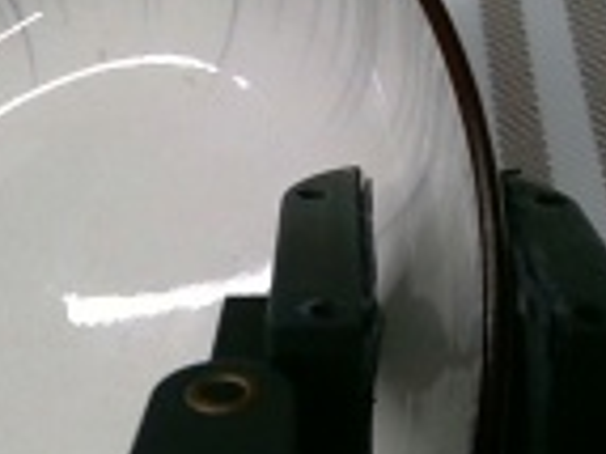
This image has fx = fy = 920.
Ranking pixel [108, 125] and pixel [303, 103] by depth, the farther comes out as pixel [108, 125].
Seen from the camera, pixel [417, 362] lies at a depth of 3.7 inches.
The depth at pixel [417, 269] is 3.8 inches.
In this image, the depth of pixel [451, 205] is roughly 3.5 inches.
